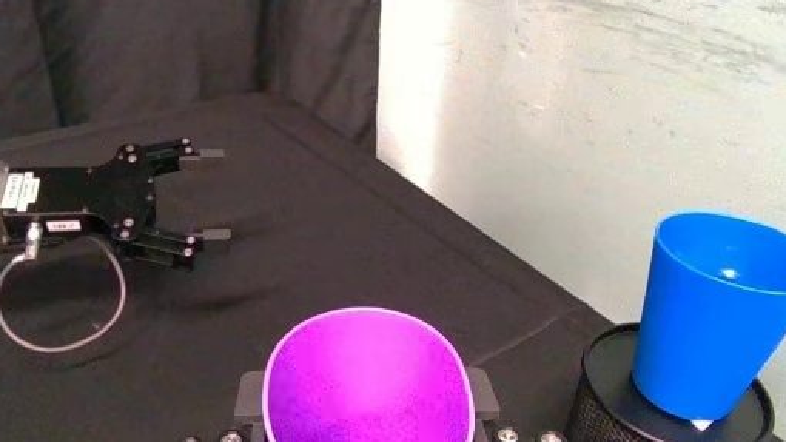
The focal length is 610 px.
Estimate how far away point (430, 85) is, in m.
1.071
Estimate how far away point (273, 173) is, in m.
0.695
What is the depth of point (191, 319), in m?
0.480
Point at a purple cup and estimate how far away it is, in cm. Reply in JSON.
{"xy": [367, 390], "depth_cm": 17.4}
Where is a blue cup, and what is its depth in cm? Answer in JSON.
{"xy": [729, 288], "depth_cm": 23.5}
